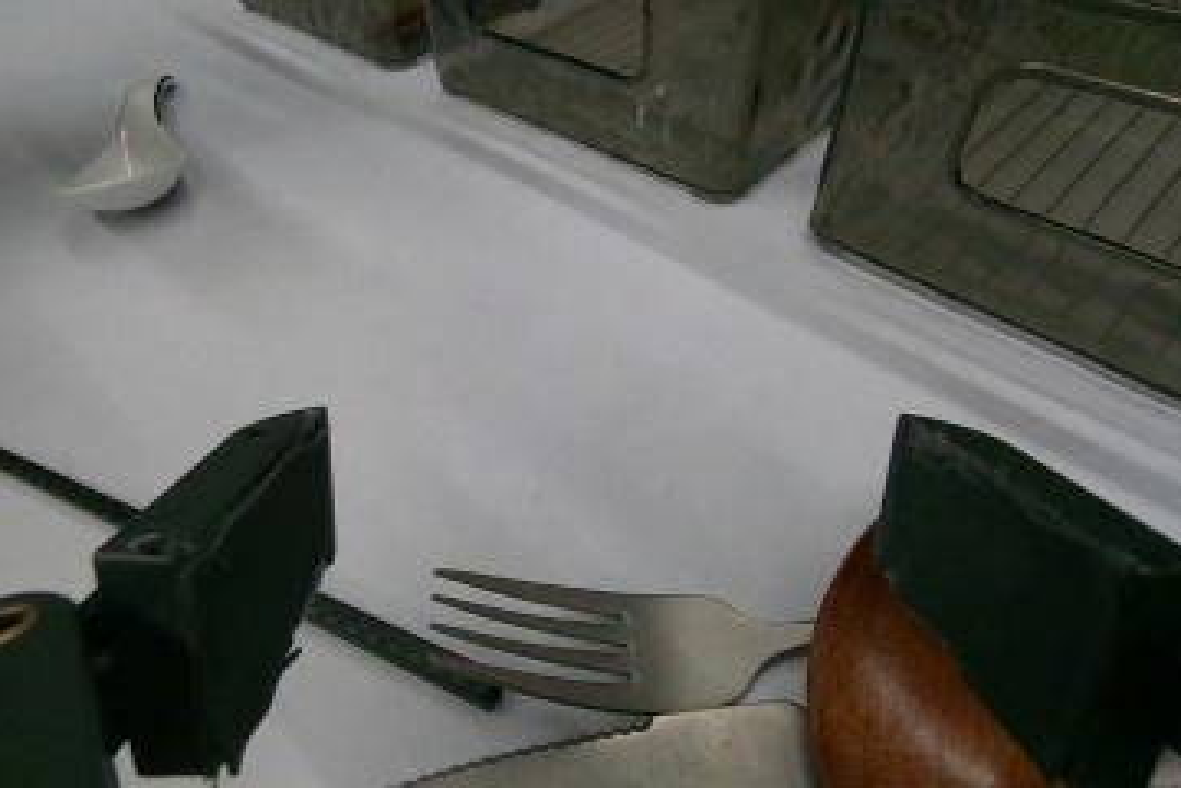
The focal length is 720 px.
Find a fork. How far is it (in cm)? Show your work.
Location: (677, 658)
Edges: (611, 711), (623, 597)
Apparent size = √((623 − 611)² + (711 − 597)²) = 115 px
Actual size ≈ 2.2 cm
Depth = focal length × actual size / apparent size = 720 × 2.2 / 115 = 13.8 cm
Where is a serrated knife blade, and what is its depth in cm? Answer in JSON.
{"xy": [736, 746], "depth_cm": 12.3}
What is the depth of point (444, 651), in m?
0.141
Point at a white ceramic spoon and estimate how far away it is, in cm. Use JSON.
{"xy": [132, 172], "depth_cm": 26.0}
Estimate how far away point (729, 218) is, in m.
0.225
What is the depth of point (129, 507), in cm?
17.2
